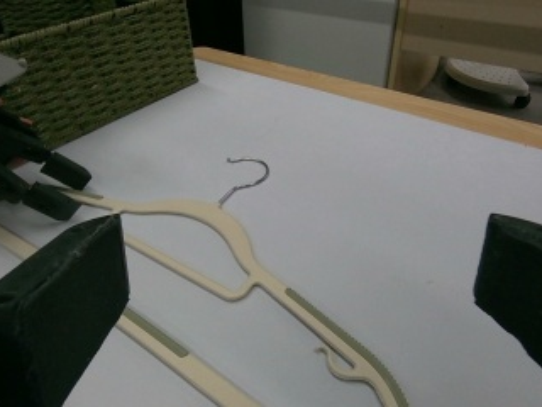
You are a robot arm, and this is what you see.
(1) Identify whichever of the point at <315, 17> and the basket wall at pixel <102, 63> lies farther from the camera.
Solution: point at <315, 17>
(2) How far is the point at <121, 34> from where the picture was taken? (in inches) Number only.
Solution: 16.9
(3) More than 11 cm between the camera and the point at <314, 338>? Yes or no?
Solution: Yes
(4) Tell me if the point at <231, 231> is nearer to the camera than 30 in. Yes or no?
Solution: Yes
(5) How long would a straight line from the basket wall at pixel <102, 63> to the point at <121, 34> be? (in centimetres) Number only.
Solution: 4.1
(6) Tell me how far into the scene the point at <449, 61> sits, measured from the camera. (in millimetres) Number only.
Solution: 1774
